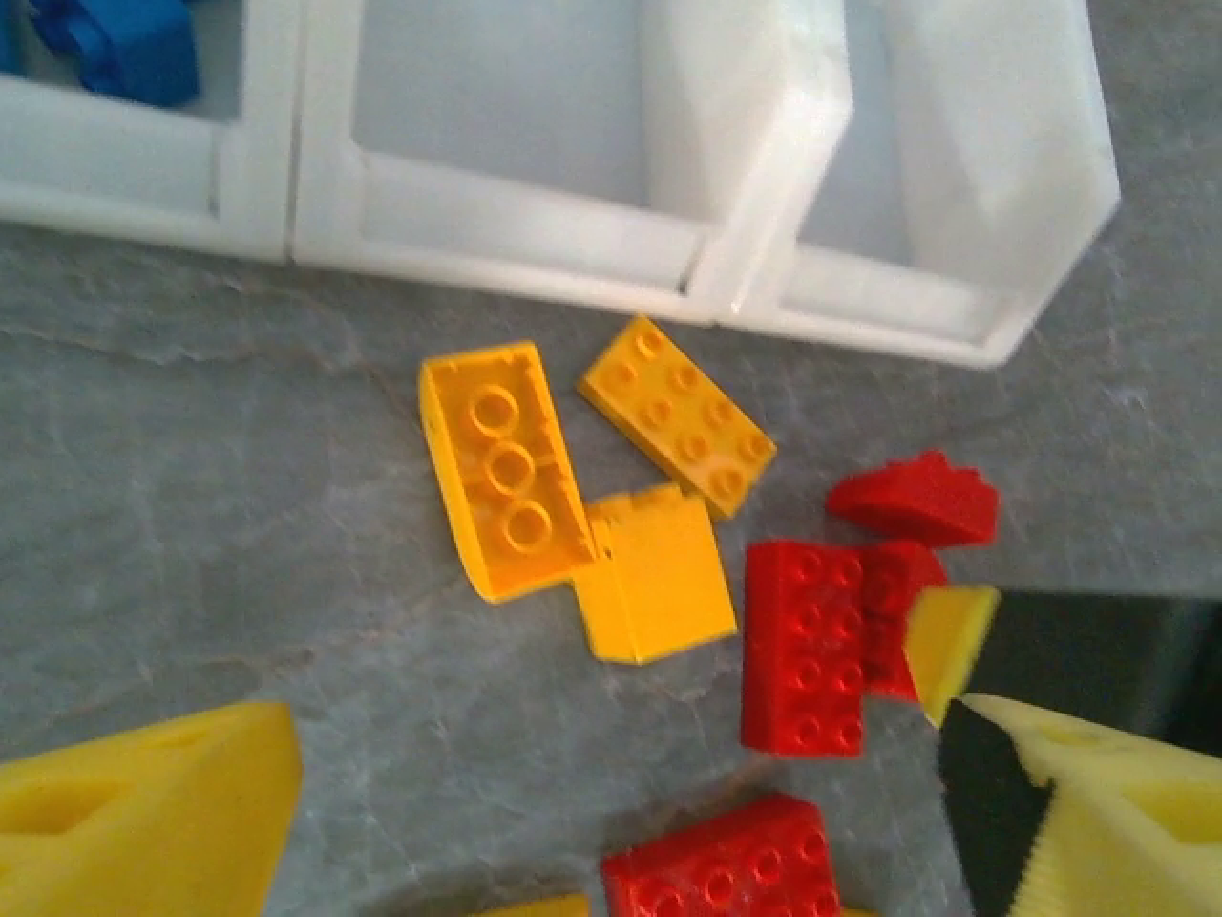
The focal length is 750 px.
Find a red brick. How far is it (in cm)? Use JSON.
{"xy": [728, 870], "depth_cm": 20.0}
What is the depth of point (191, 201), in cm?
16.5
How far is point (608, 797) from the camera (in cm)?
21.4
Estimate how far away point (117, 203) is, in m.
0.161
